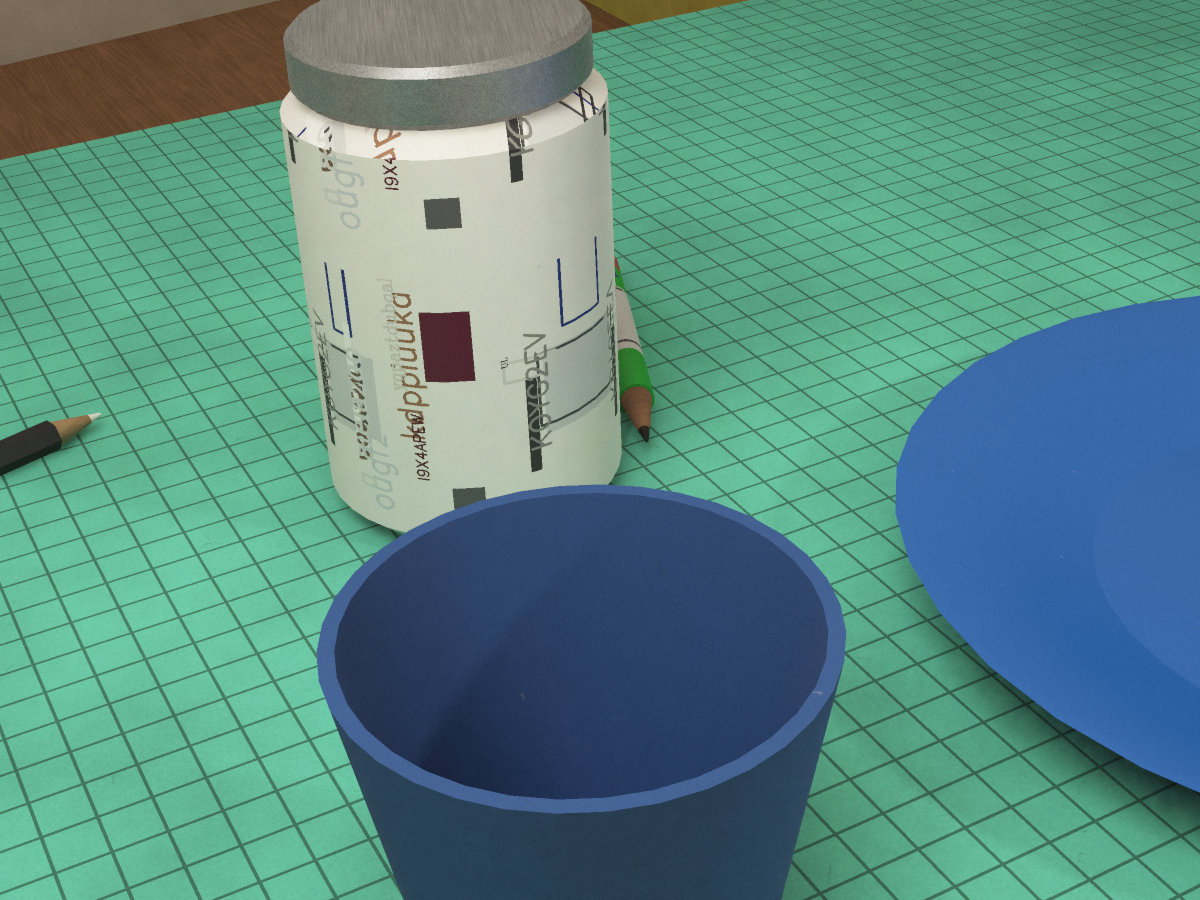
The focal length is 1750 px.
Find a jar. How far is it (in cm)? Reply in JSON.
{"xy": [455, 248], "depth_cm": 41.1}
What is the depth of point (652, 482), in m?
0.48
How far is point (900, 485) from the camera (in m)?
0.44
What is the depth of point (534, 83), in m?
0.40
